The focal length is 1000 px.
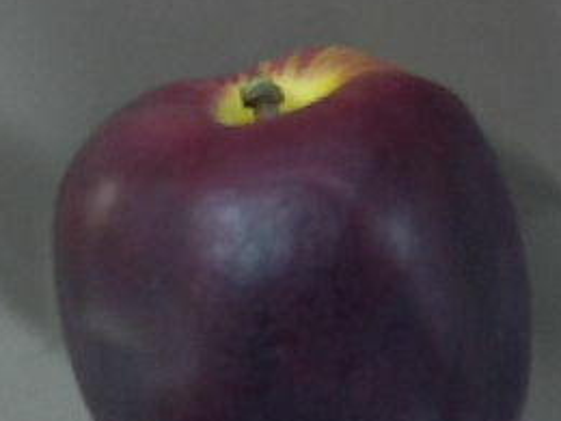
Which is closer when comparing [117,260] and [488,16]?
[117,260]

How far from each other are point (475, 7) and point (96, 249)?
0.290ft

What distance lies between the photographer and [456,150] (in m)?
0.145

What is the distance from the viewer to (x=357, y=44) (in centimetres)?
18.8

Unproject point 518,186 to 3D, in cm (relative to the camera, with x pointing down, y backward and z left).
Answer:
(-0.5, -19.5, -4.6)

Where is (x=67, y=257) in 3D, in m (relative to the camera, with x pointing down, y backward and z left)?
(0.007, -0.149, 0.032)

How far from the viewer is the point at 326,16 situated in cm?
18.7

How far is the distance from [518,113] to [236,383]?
0.088 m

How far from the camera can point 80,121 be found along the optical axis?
0.625ft

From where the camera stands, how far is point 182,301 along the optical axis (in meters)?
0.135

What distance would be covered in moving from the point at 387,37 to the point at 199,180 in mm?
67

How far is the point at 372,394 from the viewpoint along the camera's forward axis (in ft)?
0.444

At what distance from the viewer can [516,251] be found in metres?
0.156

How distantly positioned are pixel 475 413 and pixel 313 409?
26mm

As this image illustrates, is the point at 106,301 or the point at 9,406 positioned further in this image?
the point at 9,406

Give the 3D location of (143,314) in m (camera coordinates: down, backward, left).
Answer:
(0.014, -0.138, 0.019)

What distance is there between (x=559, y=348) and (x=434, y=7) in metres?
0.072

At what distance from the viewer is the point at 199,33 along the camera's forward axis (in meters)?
0.187

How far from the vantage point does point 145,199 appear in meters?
0.138

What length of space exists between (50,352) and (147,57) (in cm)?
6.2
